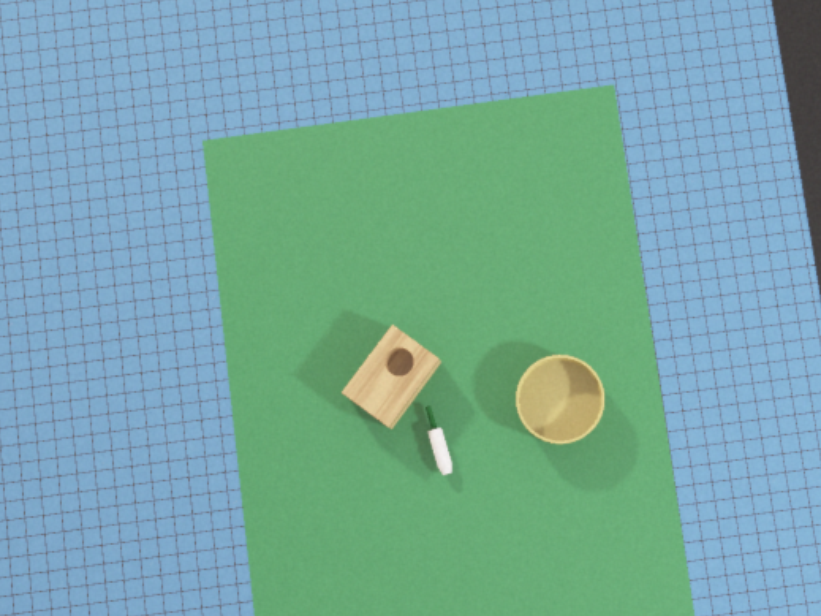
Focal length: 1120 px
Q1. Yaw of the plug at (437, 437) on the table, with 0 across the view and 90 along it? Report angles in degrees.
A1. approximately 74 degrees

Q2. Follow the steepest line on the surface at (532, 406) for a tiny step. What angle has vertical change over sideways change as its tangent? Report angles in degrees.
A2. approximately 0 degrees

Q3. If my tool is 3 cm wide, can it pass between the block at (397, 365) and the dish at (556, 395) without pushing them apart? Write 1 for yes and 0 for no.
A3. 1

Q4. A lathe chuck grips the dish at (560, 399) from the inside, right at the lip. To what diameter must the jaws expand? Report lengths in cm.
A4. approximately 6 cm

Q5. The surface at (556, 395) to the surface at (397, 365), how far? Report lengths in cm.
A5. approximately 12 cm

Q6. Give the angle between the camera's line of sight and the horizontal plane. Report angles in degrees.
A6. approximately 79 degrees

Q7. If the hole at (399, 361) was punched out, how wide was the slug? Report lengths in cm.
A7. approximately 2 cm

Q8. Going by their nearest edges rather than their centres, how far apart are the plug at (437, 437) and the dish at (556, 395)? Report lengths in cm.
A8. approximately 6 cm

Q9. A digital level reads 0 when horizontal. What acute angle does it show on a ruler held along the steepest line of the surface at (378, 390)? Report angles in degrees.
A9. approximately 0 degrees

